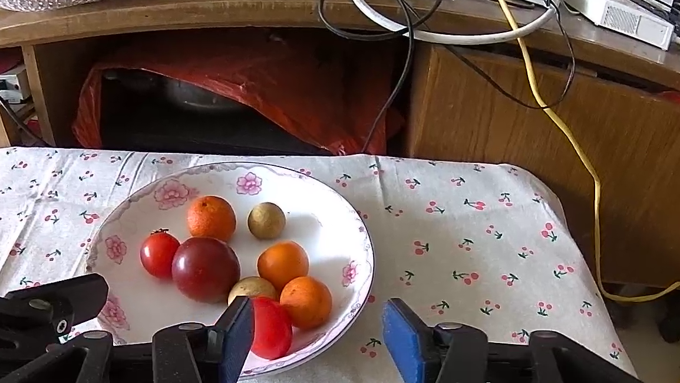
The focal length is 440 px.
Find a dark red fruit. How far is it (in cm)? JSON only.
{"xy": [205, 268], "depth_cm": 24.3}
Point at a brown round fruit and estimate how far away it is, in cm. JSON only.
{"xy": [267, 221], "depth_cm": 29.4}
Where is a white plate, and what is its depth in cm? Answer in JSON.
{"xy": [323, 223], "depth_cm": 30.4}
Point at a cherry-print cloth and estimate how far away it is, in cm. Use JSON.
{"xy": [474, 244], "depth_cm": 31.3}
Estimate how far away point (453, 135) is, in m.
0.378
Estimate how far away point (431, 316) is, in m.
0.265
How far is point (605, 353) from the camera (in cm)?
23.1
